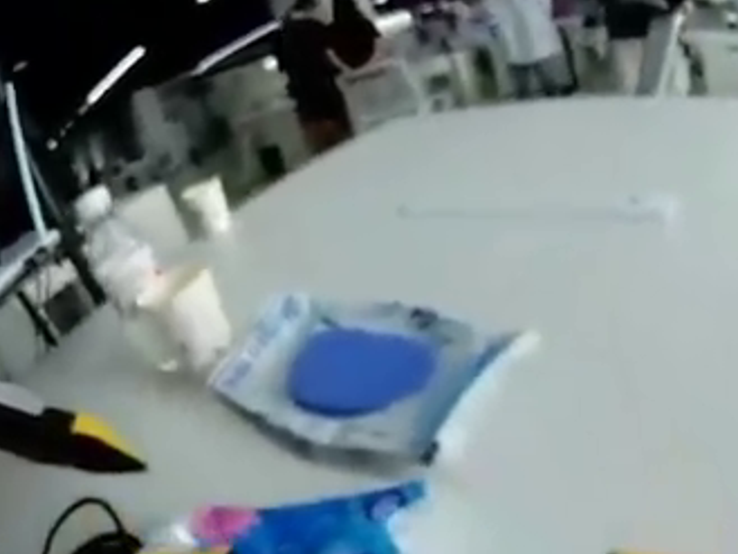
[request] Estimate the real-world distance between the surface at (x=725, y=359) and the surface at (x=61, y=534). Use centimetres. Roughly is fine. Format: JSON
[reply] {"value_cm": 46}
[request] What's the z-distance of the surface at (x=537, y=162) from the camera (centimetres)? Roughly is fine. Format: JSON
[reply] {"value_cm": 58}
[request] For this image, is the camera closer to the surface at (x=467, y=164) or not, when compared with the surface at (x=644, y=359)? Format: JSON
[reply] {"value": false}
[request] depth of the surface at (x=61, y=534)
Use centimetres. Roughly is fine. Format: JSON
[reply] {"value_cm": 26}
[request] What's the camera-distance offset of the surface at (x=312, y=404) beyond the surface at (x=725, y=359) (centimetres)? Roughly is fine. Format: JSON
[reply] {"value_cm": 7}
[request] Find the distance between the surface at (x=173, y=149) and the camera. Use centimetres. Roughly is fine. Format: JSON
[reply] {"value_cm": 464}
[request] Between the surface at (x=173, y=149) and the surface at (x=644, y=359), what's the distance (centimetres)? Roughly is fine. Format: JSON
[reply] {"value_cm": 515}
